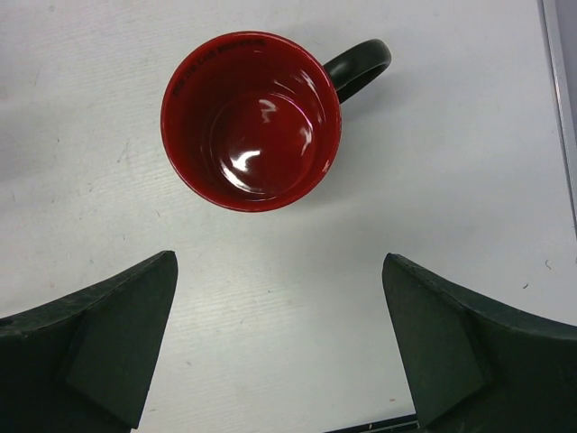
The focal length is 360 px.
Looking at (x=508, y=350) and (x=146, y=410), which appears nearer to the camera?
(x=508, y=350)

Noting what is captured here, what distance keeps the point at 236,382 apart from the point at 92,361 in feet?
0.90

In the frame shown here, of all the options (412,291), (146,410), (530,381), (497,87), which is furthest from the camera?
(146,410)

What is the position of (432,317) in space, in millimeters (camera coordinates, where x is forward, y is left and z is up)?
(100, -41, -29)

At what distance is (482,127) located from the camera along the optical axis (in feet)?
1.02

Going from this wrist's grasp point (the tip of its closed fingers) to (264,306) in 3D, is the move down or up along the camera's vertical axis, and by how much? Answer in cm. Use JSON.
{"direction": "down", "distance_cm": 6.4}

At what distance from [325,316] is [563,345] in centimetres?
28.0

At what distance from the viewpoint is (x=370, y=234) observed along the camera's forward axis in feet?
1.04

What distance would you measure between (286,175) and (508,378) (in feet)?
0.82

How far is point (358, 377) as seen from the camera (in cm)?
32.8

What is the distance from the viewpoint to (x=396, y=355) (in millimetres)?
327

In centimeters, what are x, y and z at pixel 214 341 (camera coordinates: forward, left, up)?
(32.6, 6.7, -11.6)

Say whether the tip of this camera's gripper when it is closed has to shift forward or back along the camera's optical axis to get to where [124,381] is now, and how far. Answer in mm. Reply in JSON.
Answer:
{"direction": "back", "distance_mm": 50}

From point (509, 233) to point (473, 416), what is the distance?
0.947 feet

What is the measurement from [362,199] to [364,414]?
0.20 meters

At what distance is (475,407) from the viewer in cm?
7.8

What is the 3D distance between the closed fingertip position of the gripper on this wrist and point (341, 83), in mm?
122

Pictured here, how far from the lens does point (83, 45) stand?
1.006ft

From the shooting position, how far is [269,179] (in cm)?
30.6

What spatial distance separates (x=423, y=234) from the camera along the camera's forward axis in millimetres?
318

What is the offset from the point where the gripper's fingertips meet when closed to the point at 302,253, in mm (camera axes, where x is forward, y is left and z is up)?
(170, -17, -15)

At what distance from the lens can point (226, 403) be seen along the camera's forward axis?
0.33 meters

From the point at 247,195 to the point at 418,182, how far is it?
0.15m

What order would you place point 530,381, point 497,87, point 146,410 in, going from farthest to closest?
point 146,410 > point 497,87 > point 530,381

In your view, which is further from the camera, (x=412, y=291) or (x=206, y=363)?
(x=206, y=363)

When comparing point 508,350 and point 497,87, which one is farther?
point 497,87

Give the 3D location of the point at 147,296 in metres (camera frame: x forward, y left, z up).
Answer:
(0.115, 0.045, -0.026)
